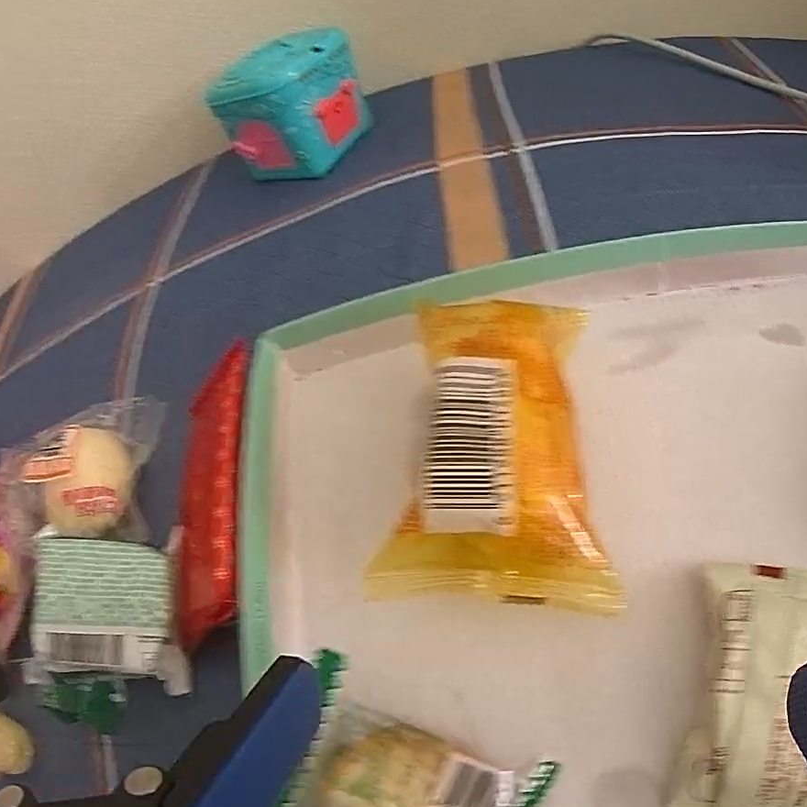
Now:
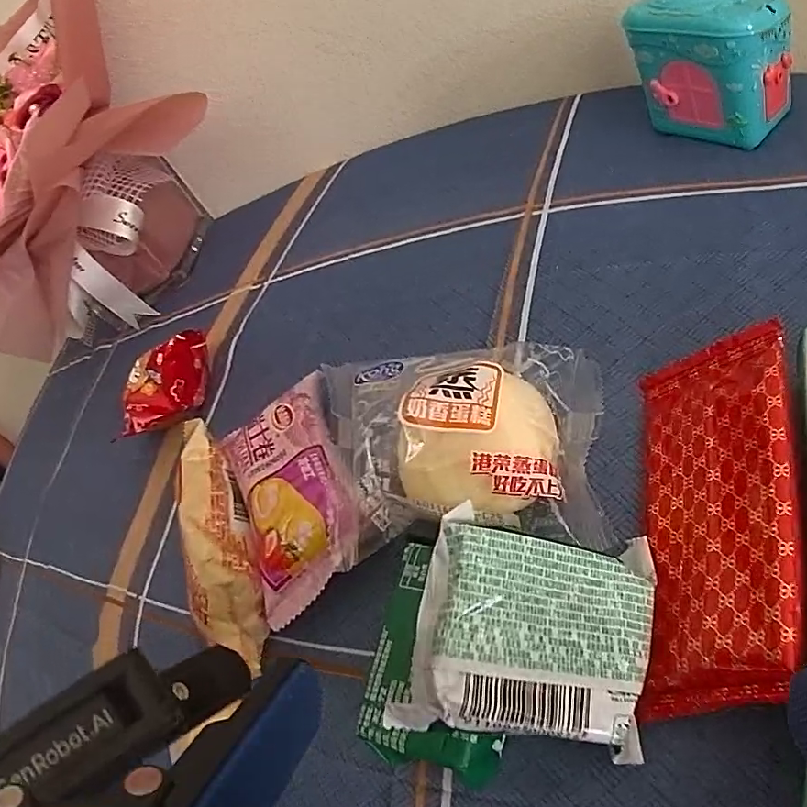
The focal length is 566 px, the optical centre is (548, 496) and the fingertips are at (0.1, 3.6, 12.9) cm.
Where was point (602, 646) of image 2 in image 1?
[129, 605]
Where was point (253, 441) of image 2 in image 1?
out of view
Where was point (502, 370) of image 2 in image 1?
[82, 427]
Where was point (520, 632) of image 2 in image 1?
[77, 602]
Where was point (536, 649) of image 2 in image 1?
[87, 612]
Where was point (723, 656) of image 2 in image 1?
[198, 598]
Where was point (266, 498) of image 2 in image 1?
out of view
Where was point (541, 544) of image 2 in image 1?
[90, 542]
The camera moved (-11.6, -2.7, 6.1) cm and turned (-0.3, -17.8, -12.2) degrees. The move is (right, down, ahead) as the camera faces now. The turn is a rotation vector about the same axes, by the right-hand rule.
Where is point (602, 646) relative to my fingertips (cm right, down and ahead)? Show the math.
Same point in image 1: (129, 605)
Lens distortion: too large to triangulate
Depth by eye: about 14.1 cm
Right of the camera: about 1.4 cm
Down from the camera: about 3.9 cm
Offset = (right, down, depth) - fingertips = (1.4, 3.9, 14.1) - (0.1, 3.6, 12.9) = (1.3, 0.3, 1.2) cm
Between the fingers? maybe
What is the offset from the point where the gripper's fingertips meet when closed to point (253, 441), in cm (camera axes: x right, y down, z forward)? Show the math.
Same point in image 1: out of view, so can't triangulate
Depth by eye: about 21.7 cm
Right of the camera: about -12.6 cm
Down from the camera: about -2.3 cm
Offset = (right, down, depth) - fingertips = (-12.6, -2.3, 21.7) - (0.1, 3.6, 12.9) = (-12.7, -5.9, 8.8) cm
Between the fingers? no
